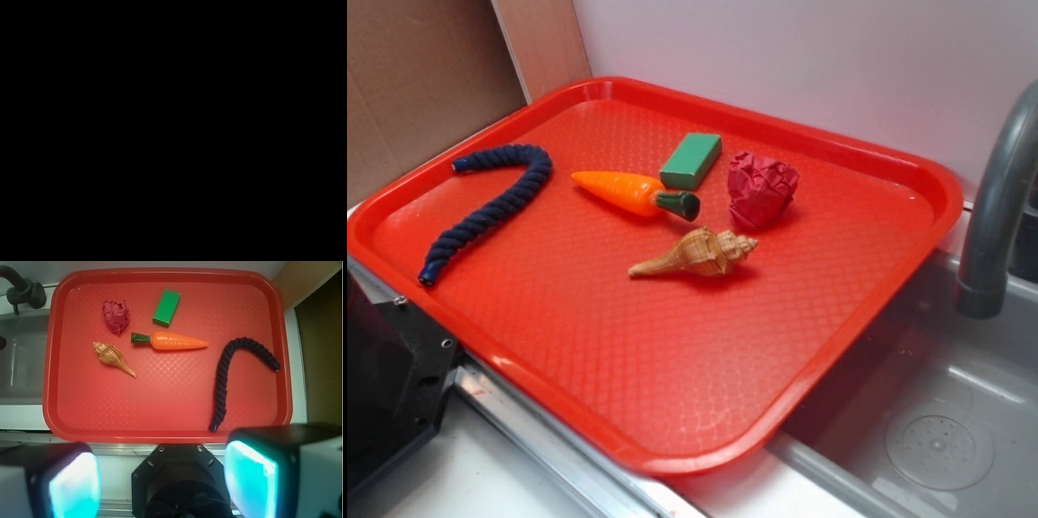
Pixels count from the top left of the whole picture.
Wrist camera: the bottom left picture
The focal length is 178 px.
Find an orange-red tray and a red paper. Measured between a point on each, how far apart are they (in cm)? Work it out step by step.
Orange-red tray: pixel (160, 411), depth ≈ 28.6 cm
Red paper: pixel (115, 316), depth ≈ 25.8 cm
Gap across the image ≈ 15.7 cm
Depth gap = 28.6 - 25.8 = 2.8 cm
Total distance = sqrt(gap across the image^2 + depth gap^2) = sqrt(15.7^2 + 2.8^2) = 15.9 cm
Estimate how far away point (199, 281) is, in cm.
31.0
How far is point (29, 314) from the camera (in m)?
0.307
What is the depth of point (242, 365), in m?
0.295
